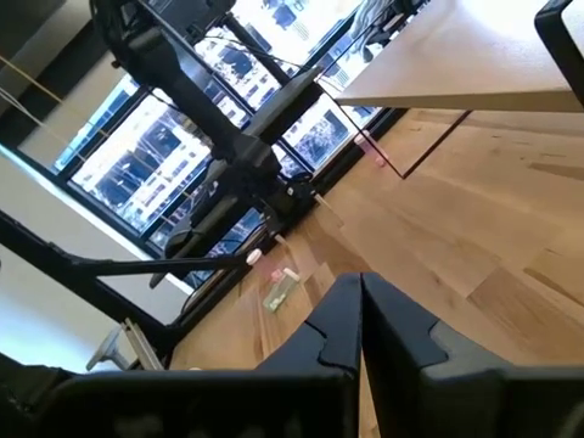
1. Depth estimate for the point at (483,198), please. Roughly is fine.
0.38 m
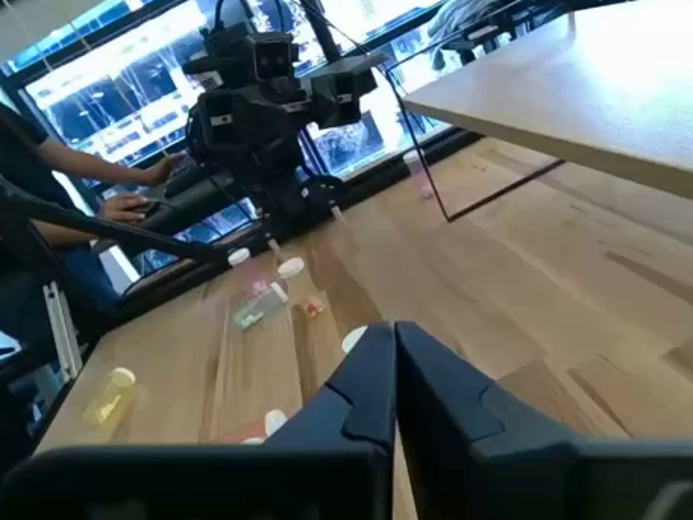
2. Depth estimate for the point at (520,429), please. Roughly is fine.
0.06 m
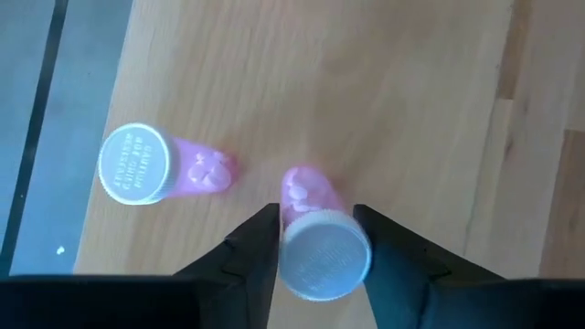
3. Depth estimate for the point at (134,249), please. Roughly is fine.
0.16 m
